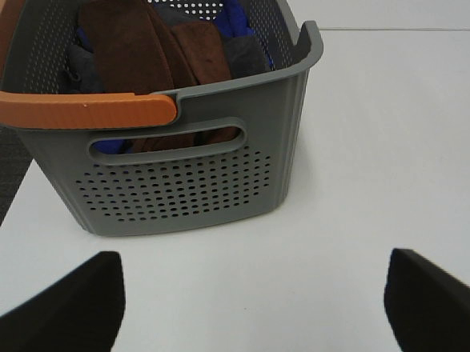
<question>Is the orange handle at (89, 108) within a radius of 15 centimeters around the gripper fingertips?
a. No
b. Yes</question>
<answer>a. No</answer>
